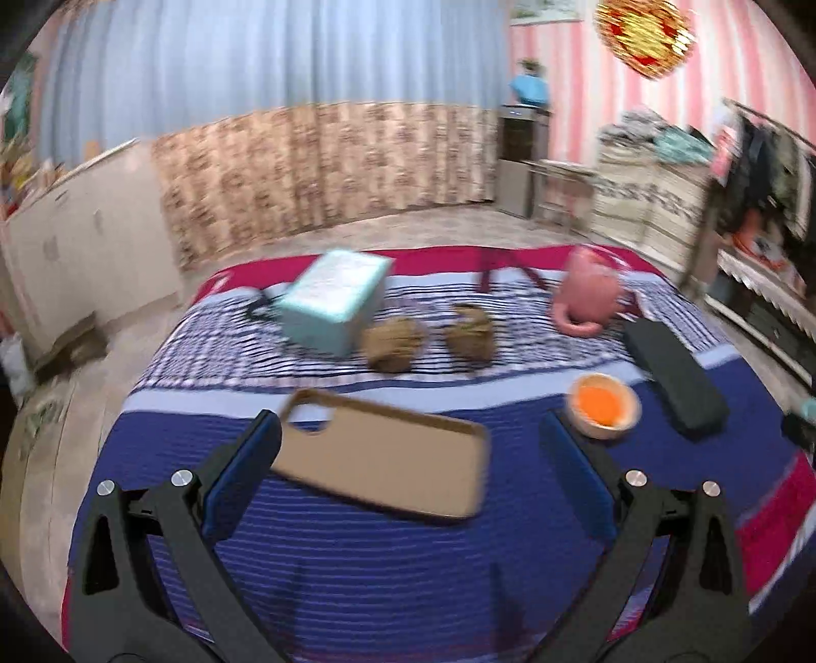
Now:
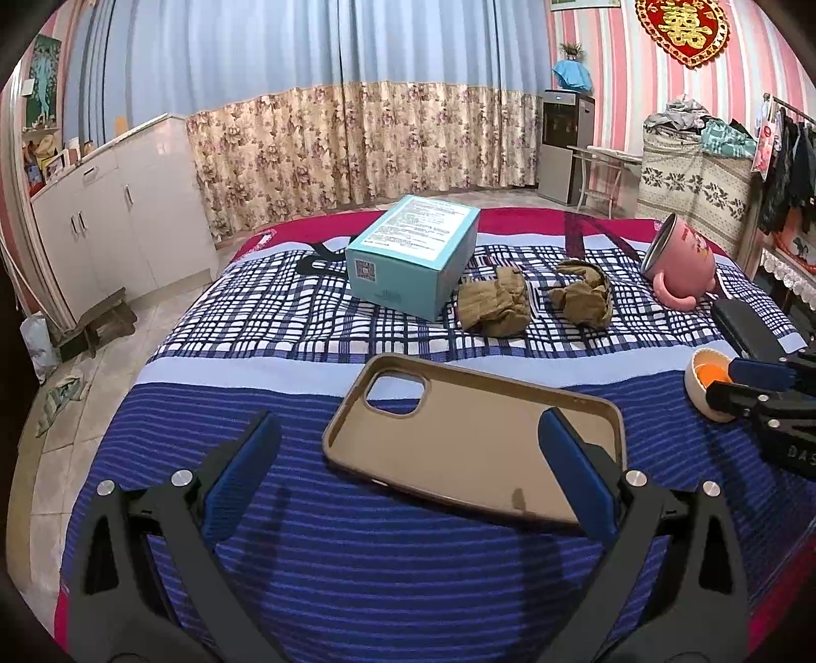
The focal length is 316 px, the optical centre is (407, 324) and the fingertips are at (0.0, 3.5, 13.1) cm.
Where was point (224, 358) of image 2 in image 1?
[190, 391]
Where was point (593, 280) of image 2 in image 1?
[477, 321]
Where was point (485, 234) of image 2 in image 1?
[403, 276]
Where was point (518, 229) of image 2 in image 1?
[434, 268]
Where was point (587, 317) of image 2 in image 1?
[471, 353]
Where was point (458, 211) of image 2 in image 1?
[372, 263]
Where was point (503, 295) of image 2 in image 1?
[391, 340]
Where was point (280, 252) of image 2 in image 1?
[232, 297]
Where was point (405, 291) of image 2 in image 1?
[322, 337]
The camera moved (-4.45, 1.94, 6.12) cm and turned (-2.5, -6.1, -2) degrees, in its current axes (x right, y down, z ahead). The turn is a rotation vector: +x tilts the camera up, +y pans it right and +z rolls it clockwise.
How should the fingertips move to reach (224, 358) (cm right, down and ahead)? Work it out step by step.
In image 1: (190, 391)
Lens distortion: too large to triangulate
Depth by eye: about 19.0 cm
Right of the camera: about -12.6 cm
Down from the camera: about 2.3 cm
Offset = (right, down, depth) - fingertips = (-12.6, 2.3, 19.0) - (0.0, 3.5, 13.1) = (-12.6, -1.2, 5.9) cm
Is that point where the fingertips would close? no
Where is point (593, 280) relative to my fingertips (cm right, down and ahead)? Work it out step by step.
In image 1: (477, 321)
Lens distortion: too large to triangulate
Depth by eye: about 19.2 cm
Right of the camera: about 13.0 cm
Down from the camera: about -3.1 cm
Offset = (right, down, depth) - fingertips = (13.0, -3.1, 19.2) - (0.0, 3.5, 13.1) = (13.0, -6.6, 6.1) cm
Is that point where the fingertips would close? no
